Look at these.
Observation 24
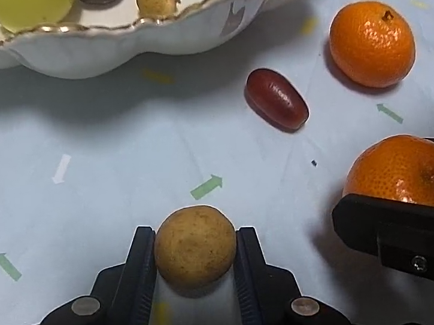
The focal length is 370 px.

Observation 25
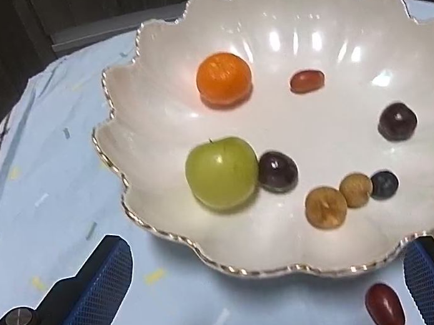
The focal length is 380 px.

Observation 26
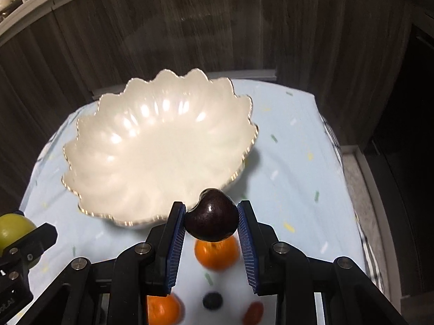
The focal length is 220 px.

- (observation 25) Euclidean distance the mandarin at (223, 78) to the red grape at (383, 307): 206 mm
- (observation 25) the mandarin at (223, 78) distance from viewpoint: 303 mm
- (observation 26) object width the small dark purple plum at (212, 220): 24 mm
